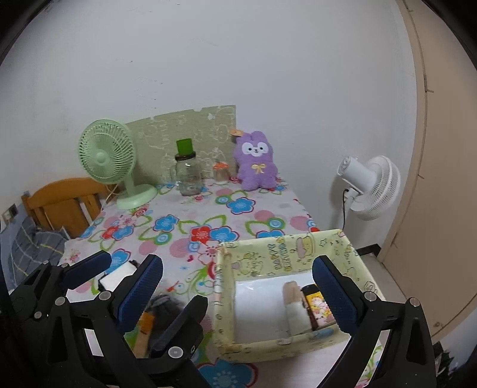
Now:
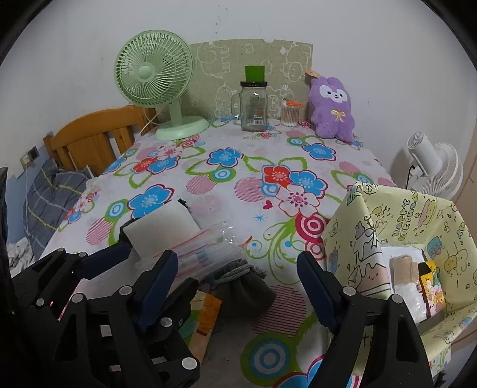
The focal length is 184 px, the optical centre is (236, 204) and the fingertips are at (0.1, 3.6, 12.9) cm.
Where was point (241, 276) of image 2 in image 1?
[163, 303]
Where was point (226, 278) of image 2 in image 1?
[155, 304]
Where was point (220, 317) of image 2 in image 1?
[156, 327]
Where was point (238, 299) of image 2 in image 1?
[162, 316]
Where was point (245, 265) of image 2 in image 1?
[165, 296]
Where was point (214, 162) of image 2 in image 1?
[157, 229]
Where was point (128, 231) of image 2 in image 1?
[103, 282]
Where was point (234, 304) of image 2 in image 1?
[161, 318]
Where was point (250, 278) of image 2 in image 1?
[168, 304]
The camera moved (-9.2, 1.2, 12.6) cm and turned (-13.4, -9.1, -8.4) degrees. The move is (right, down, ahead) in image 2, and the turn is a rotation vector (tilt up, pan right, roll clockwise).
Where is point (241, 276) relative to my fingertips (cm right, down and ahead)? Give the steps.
Match in image 1: (163, 303)
Lens distortion: too large to triangulate
Estimated depth ≈ 15.4 cm
Right of the camera ≈ 0.4 cm
Down from the camera ≈ 6.3 cm
From the fingertips = (right, down, depth) - fingertips = (0.4, 6.3, 15.4) - (0.1, 3.6, 12.9) = (0.3, 2.7, 2.5) cm
Would the fingertips close on that exact spot? no
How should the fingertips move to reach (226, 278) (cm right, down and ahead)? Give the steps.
Match in image 1: (155, 304)
Lens distortion: too large to triangulate
Estimated depth ≈ 15.2 cm
Right of the camera ≈ -0.9 cm
Down from the camera ≈ 6.4 cm
From the fingertips = (right, down, depth) - fingertips = (-0.9, 6.4, 15.2) - (0.1, 3.6, 12.9) = (-1.0, 2.8, 2.3) cm
Would the fingertips close on that exact spot? no
